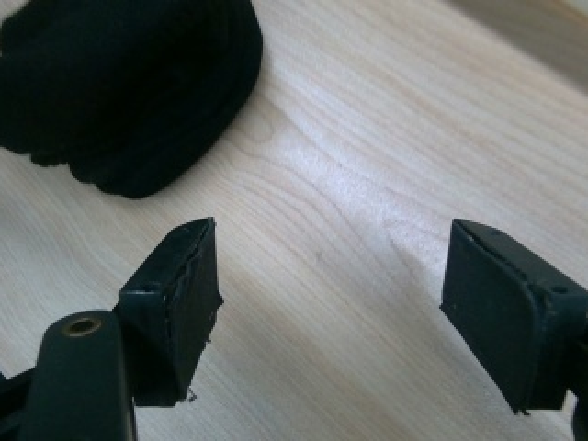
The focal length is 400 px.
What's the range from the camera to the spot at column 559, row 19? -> 144mm
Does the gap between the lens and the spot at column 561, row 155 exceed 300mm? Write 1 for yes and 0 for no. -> 0
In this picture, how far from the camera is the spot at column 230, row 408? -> 135mm
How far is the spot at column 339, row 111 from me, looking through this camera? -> 149mm
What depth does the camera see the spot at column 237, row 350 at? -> 138mm
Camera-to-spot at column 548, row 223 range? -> 132mm
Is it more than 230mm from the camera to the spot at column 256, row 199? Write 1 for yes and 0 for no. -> 0
